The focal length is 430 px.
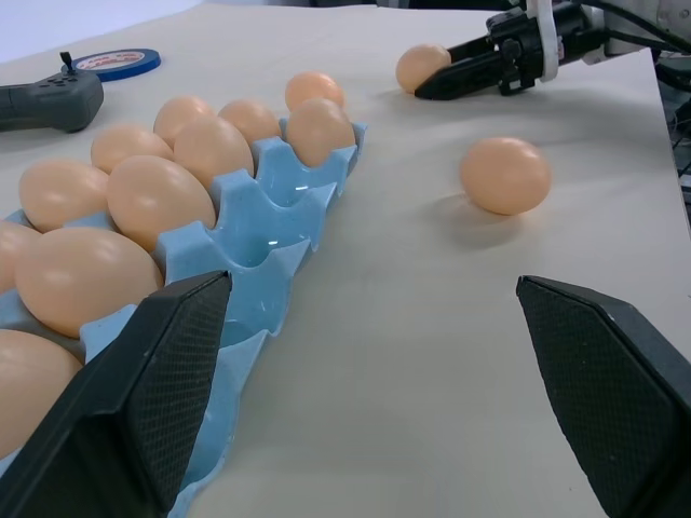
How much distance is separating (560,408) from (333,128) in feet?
0.695

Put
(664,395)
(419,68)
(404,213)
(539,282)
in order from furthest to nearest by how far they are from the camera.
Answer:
(419,68), (404,213), (539,282), (664,395)

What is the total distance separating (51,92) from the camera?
0.359m

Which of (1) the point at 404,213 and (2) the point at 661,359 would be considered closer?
(2) the point at 661,359

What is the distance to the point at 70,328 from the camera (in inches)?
5.67

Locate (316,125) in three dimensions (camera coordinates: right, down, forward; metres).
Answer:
(-0.016, -0.083, 0.259)

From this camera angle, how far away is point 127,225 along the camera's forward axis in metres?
0.182

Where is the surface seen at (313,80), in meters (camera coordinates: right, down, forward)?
(-0.024, -0.146, 0.340)

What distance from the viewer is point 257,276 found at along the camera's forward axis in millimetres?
173

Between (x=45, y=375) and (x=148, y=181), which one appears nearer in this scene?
(x=45, y=375)

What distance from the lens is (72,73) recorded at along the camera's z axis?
1.305 ft

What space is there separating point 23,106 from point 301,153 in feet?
0.887

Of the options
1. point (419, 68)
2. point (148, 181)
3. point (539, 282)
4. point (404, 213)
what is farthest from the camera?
point (419, 68)

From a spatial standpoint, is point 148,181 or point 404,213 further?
point 404,213

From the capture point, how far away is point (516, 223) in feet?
0.774

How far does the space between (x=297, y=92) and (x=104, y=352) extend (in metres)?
0.318

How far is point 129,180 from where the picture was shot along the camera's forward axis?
185 millimetres

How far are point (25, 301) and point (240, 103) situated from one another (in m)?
0.173

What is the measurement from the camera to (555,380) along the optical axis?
8.6 cm

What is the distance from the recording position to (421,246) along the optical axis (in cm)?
22.7

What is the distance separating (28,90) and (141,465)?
1.388 feet

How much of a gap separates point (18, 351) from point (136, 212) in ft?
0.246

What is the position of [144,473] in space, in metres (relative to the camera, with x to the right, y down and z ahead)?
(-0.029, 0.031, 0.061)
